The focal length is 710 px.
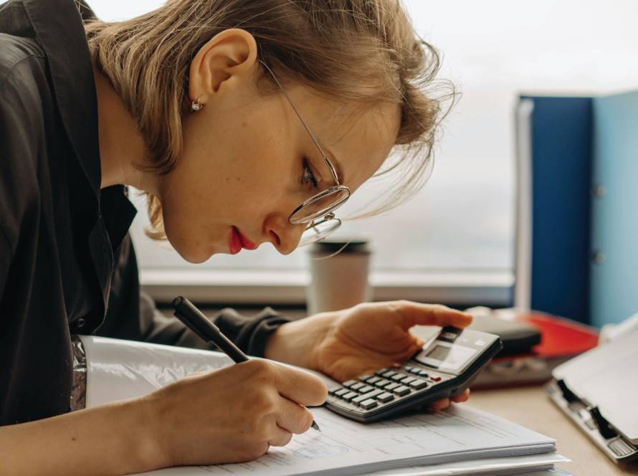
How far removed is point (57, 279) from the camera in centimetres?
64

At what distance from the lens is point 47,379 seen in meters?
0.64

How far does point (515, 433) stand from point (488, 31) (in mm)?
966

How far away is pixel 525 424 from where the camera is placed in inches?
31.4

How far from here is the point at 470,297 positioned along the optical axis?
1.46 m

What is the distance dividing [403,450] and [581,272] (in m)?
0.86

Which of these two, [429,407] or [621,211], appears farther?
[621,211]

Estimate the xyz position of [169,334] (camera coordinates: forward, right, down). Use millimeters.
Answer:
(985, -207, 134)

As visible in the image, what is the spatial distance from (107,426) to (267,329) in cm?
39

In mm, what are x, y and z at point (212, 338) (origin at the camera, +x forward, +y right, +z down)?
(648, -97, 91)

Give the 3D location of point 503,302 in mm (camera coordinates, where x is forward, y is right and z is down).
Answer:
(1472, 382, 134)

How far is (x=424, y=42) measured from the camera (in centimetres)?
80

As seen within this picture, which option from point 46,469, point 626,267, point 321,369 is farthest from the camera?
point 626,267

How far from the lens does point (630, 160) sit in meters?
1.15

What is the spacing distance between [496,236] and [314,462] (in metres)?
1.05

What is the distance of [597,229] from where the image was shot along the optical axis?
1.27 m

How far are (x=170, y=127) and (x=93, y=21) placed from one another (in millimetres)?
230

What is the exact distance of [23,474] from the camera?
0.52m

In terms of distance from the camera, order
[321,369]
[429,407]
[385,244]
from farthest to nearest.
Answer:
[385,244]
[321,369]
[429,407]

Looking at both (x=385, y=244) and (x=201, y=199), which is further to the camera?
(x=385, y=244)

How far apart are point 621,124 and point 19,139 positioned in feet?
3.21

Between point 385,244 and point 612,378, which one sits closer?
point 612,378

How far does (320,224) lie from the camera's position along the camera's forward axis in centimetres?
88
